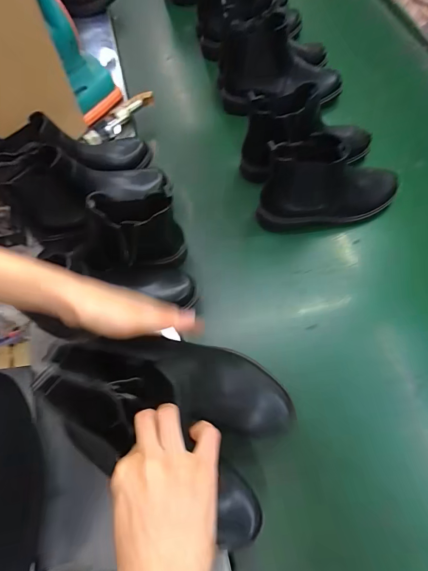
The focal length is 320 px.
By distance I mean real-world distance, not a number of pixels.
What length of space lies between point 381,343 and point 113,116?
87.4cm

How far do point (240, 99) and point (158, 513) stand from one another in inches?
30.17

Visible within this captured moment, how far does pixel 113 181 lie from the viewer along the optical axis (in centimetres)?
56.7

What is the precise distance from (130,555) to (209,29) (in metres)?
1.044

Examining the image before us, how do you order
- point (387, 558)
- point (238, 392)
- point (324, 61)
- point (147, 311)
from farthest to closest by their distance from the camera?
point (324, 61)
point (387, 558)
point (238, 392)
point (147, 311)

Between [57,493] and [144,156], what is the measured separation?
0.570m

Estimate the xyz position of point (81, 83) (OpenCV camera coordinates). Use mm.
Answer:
(-283, -431, 692)

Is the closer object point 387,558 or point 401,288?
point 387,558

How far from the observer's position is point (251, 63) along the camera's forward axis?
74.1cm

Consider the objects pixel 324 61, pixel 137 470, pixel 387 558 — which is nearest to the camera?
pixel 137 470

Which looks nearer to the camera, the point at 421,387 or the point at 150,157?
the point at 150,157

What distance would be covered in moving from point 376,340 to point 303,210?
0.505m

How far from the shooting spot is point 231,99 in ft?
2.449

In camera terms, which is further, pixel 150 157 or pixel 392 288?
pixel 392 288

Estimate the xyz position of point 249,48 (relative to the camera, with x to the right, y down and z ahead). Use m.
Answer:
(0.077, -0.520, 0.712)

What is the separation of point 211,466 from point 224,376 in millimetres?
161

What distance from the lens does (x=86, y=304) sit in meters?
0.285

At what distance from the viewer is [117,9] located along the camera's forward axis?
3.090 ft

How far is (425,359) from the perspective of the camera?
0.843 metres

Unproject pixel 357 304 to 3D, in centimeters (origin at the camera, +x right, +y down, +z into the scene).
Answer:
(40.3, 5.4, 91.2)

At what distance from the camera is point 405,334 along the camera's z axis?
86.8 centimetres

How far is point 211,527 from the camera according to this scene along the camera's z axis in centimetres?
22.1

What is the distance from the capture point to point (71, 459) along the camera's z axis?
460mm
